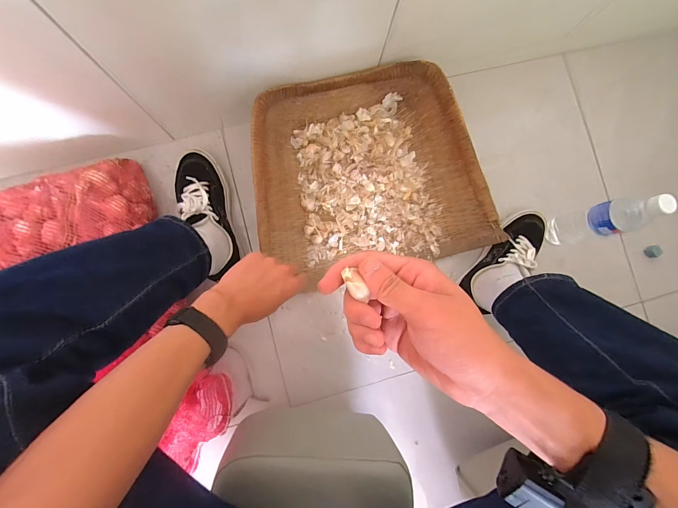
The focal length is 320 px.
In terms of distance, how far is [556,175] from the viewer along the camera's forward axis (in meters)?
0.735

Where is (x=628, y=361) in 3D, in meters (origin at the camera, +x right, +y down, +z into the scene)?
(0.314, 0.116, 0.343)

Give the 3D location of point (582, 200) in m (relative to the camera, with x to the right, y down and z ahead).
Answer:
(0.548, -0.120, 0.711)

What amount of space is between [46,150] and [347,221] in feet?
2.023

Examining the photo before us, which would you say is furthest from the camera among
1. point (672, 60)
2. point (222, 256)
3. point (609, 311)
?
point (672, 60)

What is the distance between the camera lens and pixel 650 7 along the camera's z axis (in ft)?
2.075

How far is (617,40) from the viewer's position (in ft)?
2.267

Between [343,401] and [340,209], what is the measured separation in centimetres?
39.5

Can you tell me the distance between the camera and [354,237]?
65.5 centimetres

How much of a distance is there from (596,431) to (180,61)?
647 millimetres

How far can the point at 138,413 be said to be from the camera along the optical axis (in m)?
0.220

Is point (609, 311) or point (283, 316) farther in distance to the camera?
point (283, 316)

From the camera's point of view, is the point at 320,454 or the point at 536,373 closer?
the point at 536,373

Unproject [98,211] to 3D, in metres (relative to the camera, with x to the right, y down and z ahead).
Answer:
(-0.398, -0.071, 0.525)

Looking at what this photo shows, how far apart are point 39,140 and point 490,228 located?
887 mm

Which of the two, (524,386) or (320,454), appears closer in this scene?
(524,386)

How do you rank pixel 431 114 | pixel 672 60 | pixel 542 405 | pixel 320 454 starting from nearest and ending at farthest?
1. pixel 542 405
2. pixel 320 454
3. pixel 431 114
4. pixel 672 60

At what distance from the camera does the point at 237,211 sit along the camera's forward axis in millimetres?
653

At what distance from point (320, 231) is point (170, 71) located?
36.4 centimetres

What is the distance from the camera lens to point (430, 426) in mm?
642

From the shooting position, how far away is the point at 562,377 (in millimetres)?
381

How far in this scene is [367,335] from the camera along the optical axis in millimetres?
233

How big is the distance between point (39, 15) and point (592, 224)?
0.843m
